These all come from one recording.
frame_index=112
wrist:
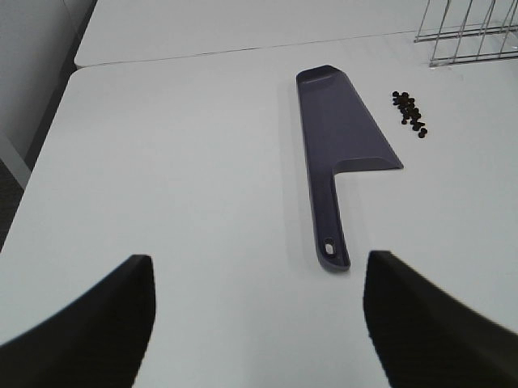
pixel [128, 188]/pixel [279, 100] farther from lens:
Pixel [279, 100].
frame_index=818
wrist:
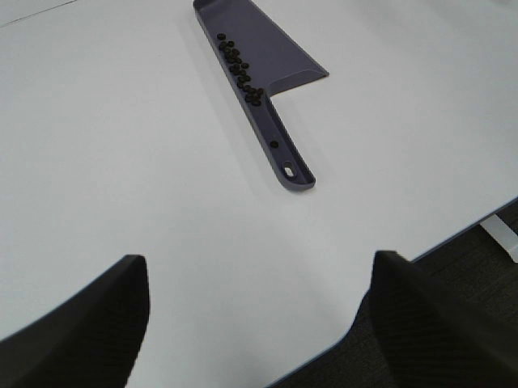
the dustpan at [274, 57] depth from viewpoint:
47.8 cm.
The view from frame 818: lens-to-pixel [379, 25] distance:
49.5 cm.
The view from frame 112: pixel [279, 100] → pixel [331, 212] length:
20.1 cm.
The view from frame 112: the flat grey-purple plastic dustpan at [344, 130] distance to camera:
50.0 cm.
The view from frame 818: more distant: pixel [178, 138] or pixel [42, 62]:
Pixel [42, 62].
